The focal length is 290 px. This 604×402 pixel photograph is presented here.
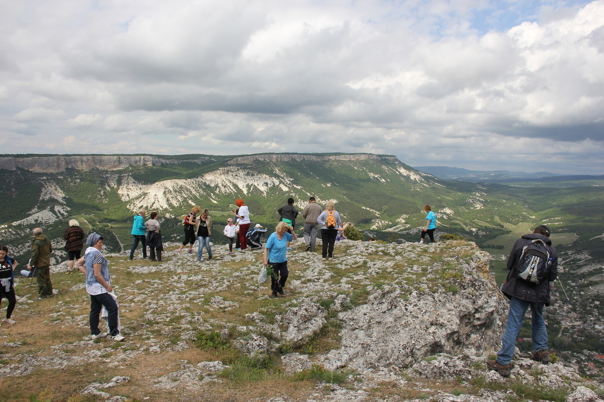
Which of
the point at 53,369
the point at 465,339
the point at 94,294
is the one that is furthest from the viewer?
the point at 465,339

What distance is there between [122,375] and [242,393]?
307 cm

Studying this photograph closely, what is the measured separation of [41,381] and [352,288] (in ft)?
34.9

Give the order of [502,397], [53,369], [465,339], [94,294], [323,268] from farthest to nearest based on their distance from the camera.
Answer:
1. [323,268]
2. [465,339]
3. [94,294]
4. [53,369]
5. [502,397]

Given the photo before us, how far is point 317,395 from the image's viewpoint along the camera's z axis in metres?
6.67

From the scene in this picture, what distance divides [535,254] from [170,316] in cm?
1147

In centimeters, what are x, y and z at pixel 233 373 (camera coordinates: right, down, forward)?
(-180, 451, 767)

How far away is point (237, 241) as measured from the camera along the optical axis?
2338 cm

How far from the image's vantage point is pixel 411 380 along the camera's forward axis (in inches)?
304

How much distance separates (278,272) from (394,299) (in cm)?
487

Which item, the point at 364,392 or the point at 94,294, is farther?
the point at 94,294

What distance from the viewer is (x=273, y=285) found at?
12633 millimetres

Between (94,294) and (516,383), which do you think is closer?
(516,383)

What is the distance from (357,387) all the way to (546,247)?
5.60m

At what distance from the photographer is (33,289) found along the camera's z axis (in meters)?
14.6

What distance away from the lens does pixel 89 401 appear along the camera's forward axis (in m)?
5.89

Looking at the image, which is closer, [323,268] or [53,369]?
[53,369]

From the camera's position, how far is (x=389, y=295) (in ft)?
40.0

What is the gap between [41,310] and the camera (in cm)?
1175

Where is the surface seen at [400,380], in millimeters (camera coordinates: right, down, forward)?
(2593, 4729, 7730)

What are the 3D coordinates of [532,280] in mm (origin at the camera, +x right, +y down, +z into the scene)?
(5277, 1813, 6707)

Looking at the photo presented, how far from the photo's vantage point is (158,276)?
16469 millimetres

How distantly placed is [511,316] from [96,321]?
11.8 metres
